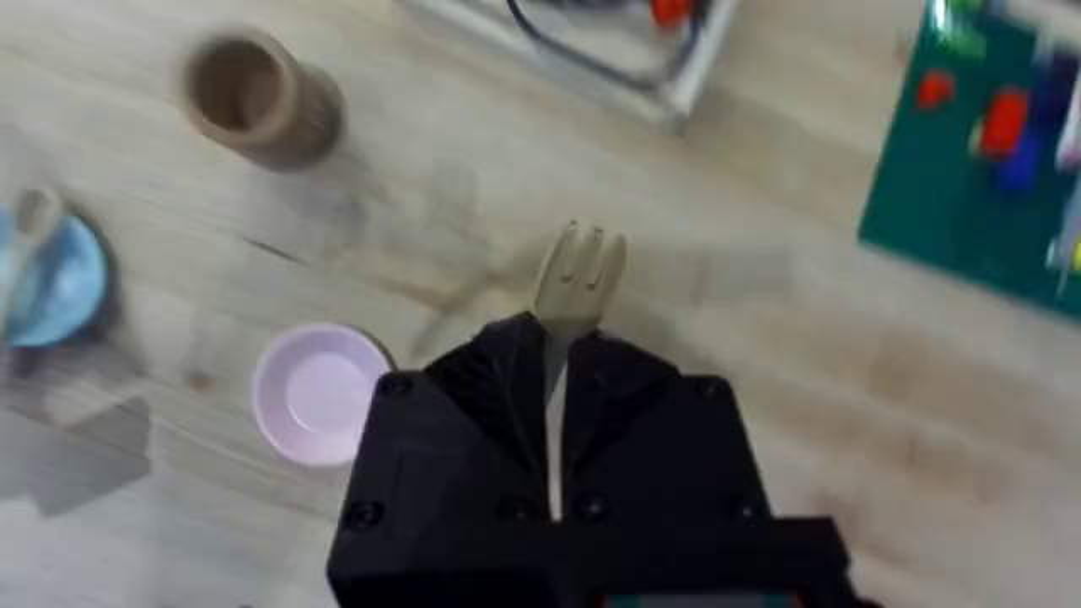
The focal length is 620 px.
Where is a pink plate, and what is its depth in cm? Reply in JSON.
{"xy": [325, 363], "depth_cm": 35.5}
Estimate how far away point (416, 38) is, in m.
0.361
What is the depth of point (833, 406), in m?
0.383
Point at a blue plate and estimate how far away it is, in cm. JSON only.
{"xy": [65, 281], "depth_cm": 34.3}
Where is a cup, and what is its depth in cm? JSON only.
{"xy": [260, 100], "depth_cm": 32.7}
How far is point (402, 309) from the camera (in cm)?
36.3
